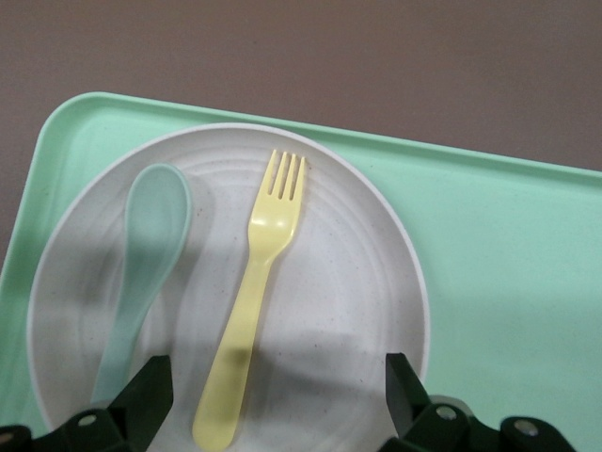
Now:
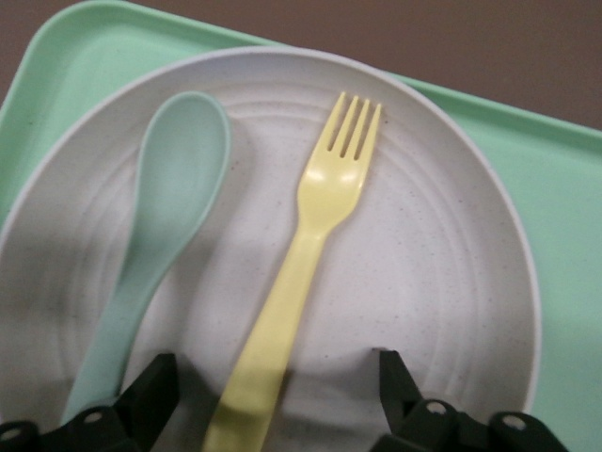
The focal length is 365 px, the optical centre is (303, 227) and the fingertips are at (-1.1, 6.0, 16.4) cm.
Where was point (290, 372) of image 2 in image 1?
[253, 368]
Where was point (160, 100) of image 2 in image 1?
[136, 171]
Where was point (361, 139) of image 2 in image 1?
[293, 183]
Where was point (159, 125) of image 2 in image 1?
[137, 192]
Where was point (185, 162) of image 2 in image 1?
[160, 216]
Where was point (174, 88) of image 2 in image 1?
[145, 161]
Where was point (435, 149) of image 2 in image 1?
[349, 186]
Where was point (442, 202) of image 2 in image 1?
[360, 227]
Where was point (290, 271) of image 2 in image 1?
[246, 292]
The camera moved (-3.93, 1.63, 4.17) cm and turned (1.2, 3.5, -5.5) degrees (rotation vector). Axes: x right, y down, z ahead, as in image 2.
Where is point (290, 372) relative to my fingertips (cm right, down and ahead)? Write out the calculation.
Match in image 1: (253, 368)
Lens distortion: small
With the camera's turn undone = (253, 368) rotated by (-1.2, -3.5, 5.5) degrees = (216, 372)
Disparity in x = 216 - 290 = -74 px
Pixels from centre = 216 - 303 = -87 px
Depth = (focal length * move right - pixels from centre * move ahead) / disparity = (365 * (-3.93) - (-87) * 4.17) / (-74) = (-1434.45 - (-362.79)) / (-74) = -1071.66 / (-74) = 14.5 cm
Right of the camera = (x - centre x) * depth / focal length = (290 - 303) * 14.5 / 365 = -0.5 cm
Down from the camera = (y - centre y) * depth / focal length = (372 - 227) * 14.5 / 365 = 5.8 cm
From the fingertips = (right, down, depth) - fingertips = (-0.5, 5.8, 14.5) - (-1.1, 6.0, 16.4) = (0.6, -0.2, -1.9) cm
Would closing now pinch that exact spot? yes
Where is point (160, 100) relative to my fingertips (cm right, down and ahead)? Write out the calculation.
Match in image 1: (136, 171)
Lens distortion: small
With the camera's turn undone = (136, 171) rotated by (-1.2, -3.5, 5.5) degrees = (115, 160)
Disparity in y = 160 - 100 = 60 px
Pixels from centre = 160 - 227 = -67 px
Depth = (focal length * move down - pixels from centre * move ahead) / disparity = (365 * 1.63 - (-67) * 4.17) / 60 = (594.95 - (-279.39)) / 60 = 874.34 / 60 = 14.6 cm
Right of the camera = (x - centre x) * depth / focal length = (160 - 303) * 14.6 / 365 = -5.7 cm
Down from the camera = (y - centre y) * depth / focal length = (100 - 227) * 14.6 / 365 = -5.1 cm
From the fingertips = (right, down, depth) - fingertips = (-5.7, -5.1, 14.6) - (-1.1, 6.0, 16.4) = (-4.6, -11.1, -1.8) cm
Would closing now pinch that exact spot? no
